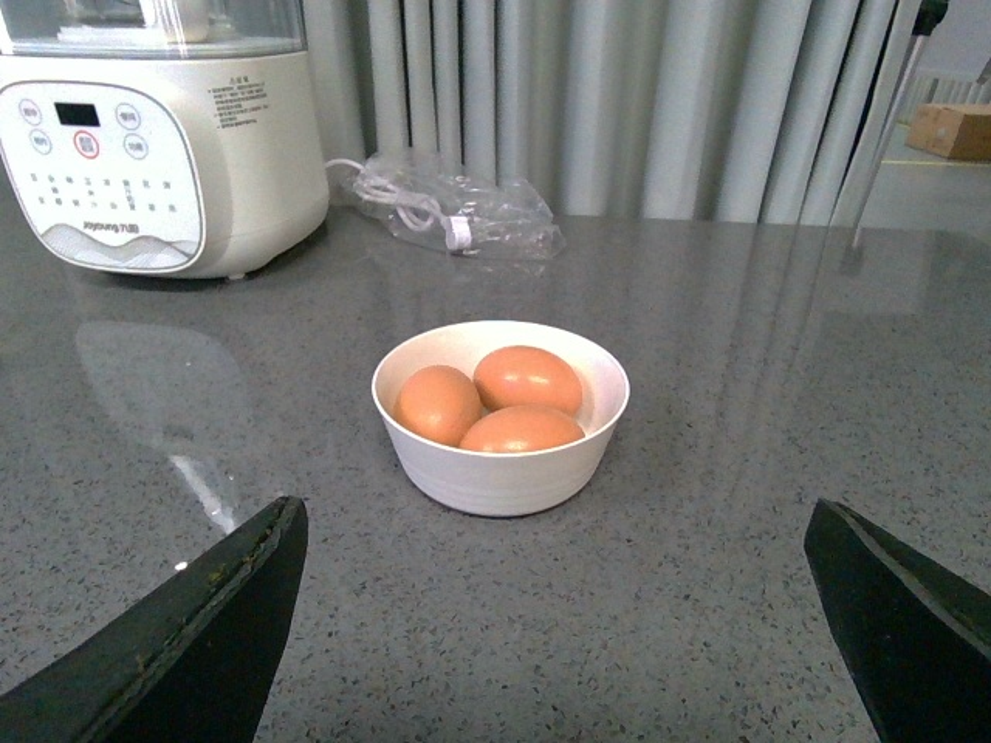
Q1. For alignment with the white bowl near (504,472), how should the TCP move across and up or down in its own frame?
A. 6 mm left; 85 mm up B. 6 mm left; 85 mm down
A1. B

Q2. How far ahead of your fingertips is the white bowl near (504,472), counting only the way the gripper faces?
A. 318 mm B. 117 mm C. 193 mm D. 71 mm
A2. B

